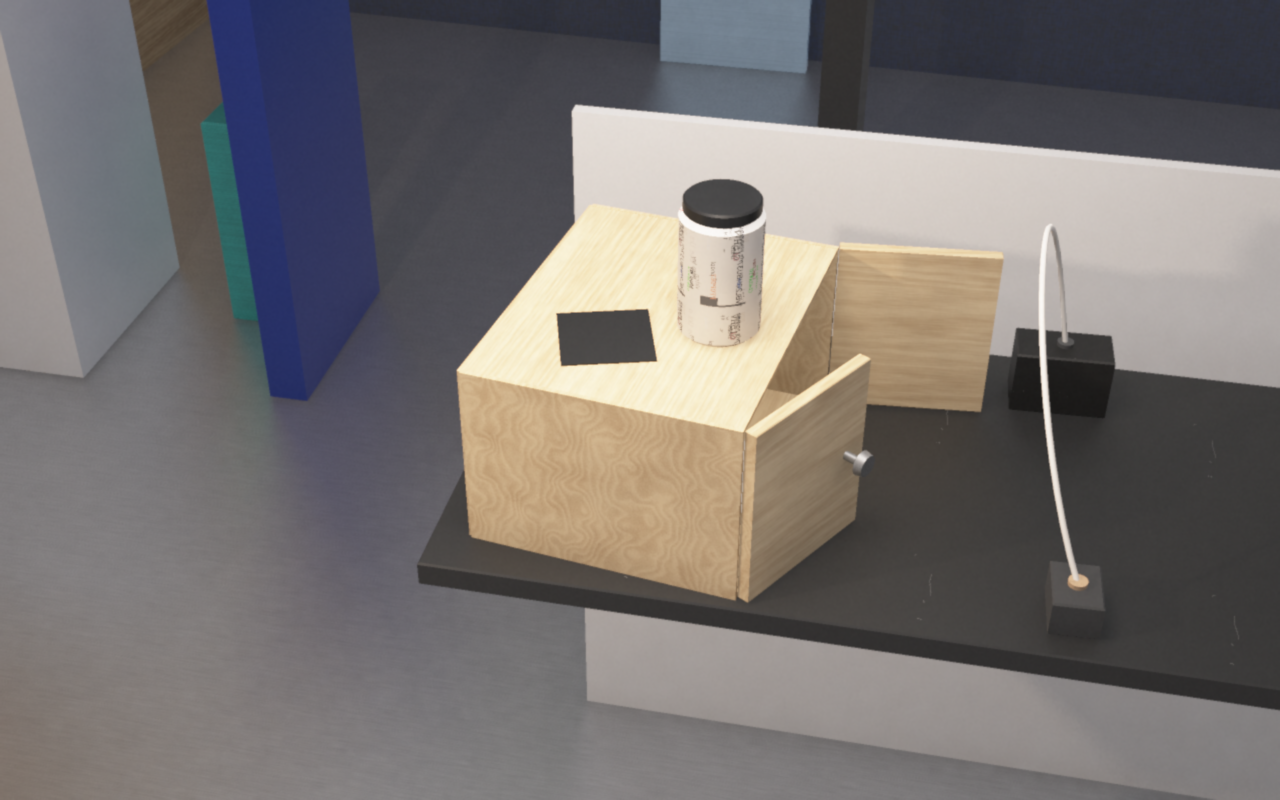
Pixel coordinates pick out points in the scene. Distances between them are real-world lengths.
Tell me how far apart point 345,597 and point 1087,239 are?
1565mm

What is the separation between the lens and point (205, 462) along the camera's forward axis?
3.362 metres

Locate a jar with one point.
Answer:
(720, 262)

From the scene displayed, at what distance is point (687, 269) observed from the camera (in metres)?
1.598

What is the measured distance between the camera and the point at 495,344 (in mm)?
1643

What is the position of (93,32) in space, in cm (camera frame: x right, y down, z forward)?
(-117.1, -78.7, 347.0)

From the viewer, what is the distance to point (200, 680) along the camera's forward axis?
2.849 m

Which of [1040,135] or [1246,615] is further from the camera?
[1040,135]

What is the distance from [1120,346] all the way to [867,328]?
0.515 metres

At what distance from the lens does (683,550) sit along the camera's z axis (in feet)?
5.347

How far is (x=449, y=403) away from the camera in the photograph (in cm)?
353.4

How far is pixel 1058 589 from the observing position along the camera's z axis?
5.235 ft

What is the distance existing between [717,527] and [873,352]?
38.4cm

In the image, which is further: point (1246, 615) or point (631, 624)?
point (631, 624)

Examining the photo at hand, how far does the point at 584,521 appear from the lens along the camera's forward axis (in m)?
1.654

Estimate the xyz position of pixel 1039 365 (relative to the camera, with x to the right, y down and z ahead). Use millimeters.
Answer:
(461, -40, 1870)

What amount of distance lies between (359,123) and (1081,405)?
85.87 inches

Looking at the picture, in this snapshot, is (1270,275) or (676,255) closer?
(676,255)
